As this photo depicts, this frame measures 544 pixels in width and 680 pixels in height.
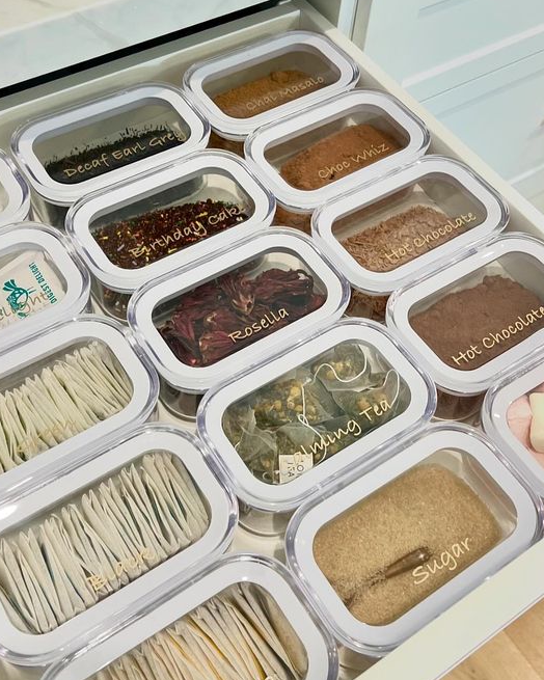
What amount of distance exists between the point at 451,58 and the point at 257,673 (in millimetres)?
787

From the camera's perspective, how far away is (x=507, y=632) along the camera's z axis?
1.00 metres

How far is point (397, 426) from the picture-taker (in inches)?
22.9

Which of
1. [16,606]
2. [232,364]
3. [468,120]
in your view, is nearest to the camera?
[16,606]

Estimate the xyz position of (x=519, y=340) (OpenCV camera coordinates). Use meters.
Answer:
(0.22, 0.00, 0.65)

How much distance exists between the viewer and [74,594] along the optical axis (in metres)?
0.51

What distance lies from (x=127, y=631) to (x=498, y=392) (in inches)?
13.2

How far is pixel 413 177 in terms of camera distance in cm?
72

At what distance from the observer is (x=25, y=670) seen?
499 mm

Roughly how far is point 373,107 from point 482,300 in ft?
0.80

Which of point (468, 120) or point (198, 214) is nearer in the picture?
point (198, 214)

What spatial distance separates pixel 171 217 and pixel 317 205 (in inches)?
5.4

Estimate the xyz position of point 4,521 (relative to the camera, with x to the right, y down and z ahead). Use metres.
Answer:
(-0.19, 0.13, 0.53)

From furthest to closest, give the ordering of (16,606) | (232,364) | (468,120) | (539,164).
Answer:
(539,164) > (468,120) > (232,364) > (16,606)

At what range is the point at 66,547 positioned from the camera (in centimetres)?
53

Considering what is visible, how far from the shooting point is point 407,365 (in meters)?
0.61

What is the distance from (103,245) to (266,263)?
15 centimetres

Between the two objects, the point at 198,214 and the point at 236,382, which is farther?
the point at 198,214

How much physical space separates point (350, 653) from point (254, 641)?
69 millimetres

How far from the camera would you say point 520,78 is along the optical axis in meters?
1.08

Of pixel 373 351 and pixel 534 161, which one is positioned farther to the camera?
pixel 534 161

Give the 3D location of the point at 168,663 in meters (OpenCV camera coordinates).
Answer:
(-0.07, 0.21, 0.50)

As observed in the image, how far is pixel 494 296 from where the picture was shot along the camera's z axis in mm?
678
